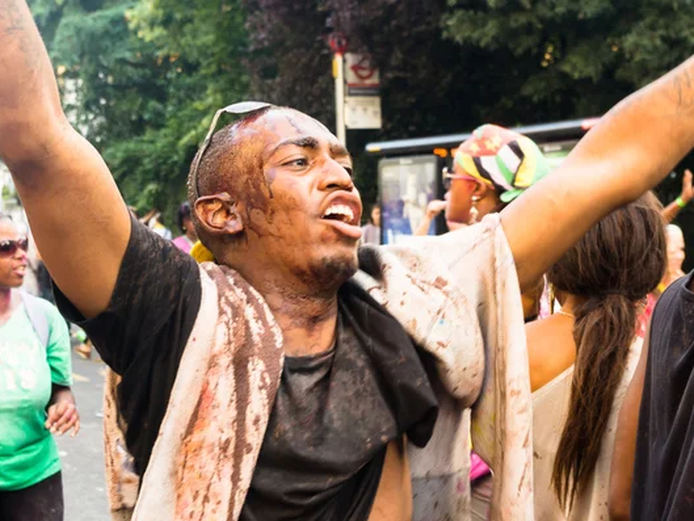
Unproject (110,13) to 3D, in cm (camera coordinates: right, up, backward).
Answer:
(-540, 565, -2330)

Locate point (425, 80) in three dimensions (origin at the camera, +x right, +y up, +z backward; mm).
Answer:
(1294, 2953, -16696)

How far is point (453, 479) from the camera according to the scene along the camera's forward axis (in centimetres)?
213

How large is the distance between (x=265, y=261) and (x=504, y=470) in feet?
2.06

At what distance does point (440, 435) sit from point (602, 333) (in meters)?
1.04

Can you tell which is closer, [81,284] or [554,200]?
[81,284]

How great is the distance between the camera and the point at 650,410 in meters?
2.48

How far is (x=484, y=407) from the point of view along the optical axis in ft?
6.81

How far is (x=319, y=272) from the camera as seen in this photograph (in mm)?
1965

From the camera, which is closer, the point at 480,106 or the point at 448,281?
the point at 448,281

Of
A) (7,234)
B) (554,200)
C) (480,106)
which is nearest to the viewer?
(554,200)

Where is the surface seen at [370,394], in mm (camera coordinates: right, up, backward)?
(46, -258, -1958)

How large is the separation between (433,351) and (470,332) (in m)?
0.09

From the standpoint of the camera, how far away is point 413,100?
17.1 metres

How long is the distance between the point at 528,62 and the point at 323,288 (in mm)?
14155

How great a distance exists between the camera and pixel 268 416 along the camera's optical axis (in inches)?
73.2

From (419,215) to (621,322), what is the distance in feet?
28.0

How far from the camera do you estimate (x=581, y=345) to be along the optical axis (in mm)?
2963

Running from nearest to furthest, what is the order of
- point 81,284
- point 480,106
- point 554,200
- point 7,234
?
1. point 81,284
2. point 554,200
3. point 7,234
4. point 480,106

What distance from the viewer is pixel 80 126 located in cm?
2490

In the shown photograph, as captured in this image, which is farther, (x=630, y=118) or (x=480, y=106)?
(x=480, y=106)

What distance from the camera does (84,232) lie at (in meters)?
1.73

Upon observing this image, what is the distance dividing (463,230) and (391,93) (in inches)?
617
